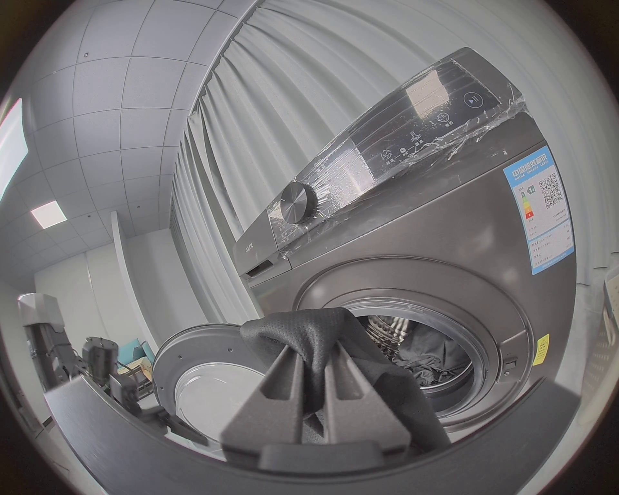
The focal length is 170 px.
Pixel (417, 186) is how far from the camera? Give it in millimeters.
143
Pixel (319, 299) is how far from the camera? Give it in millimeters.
294
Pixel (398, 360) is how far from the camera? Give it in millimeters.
390
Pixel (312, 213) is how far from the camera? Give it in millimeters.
224
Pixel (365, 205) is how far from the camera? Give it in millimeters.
182
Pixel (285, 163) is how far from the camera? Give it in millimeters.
882
